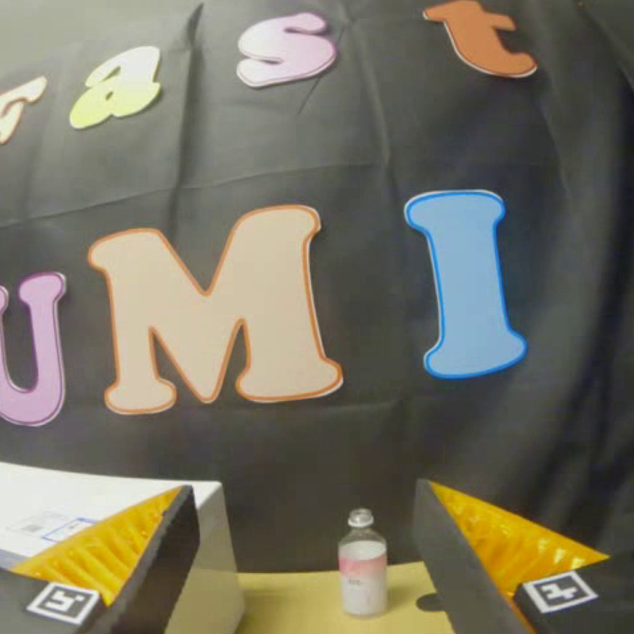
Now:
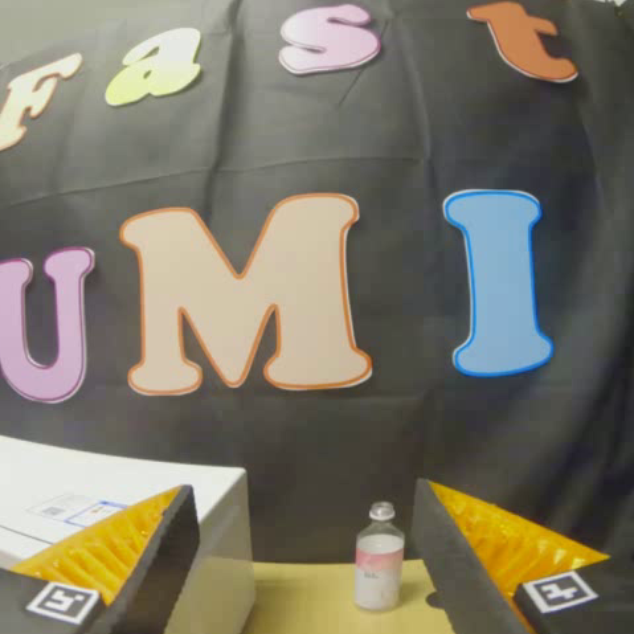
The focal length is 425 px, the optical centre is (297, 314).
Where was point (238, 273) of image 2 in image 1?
[205, 289]
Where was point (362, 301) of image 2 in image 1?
[328, 310]
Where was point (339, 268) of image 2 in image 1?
[303, 278]
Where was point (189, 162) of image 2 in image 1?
[153, 181]
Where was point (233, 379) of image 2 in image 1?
[206, 394]
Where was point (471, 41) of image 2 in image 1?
[428, 42]
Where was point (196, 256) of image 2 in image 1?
[163, 275]
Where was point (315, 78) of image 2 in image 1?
[273, 90]
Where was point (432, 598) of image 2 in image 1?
[426, 601]
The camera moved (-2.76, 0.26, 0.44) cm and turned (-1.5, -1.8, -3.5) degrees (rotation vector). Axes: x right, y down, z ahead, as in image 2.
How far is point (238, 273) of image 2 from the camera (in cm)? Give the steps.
Match in image 1: (205, 289)
Lens distortion: too large to triangulate
Depth ≈ 60.1 cm
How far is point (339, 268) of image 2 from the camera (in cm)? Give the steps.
Match in image 1: (303, 278)
Lens distortion: too large to triangulate
Depth ≈ 58.4 cm
